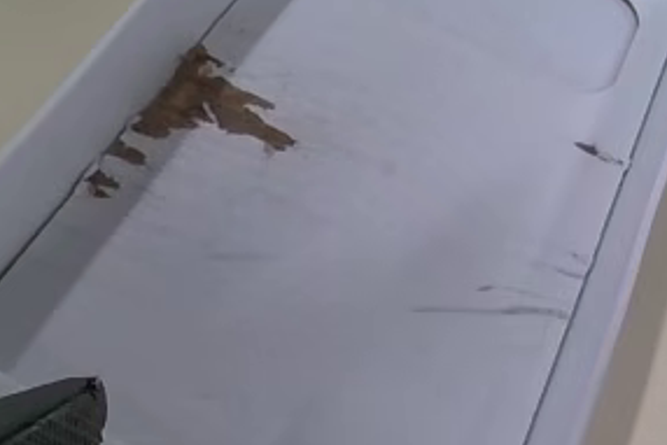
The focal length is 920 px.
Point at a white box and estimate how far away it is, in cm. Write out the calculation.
Pixel: (334, 243)
Endpoints: (94, 53), (623, 311)
Size in pixels = sqrt((623 - 94)^2 + (311 - 53)^2) = 589 px
Real size: about 10.2 cm
Depth = focal length * real size / size in pixels = 920 * 10.2 / 589 = 15.9 cm
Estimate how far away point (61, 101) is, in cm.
14.5
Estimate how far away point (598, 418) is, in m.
0.163
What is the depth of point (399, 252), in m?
0.174
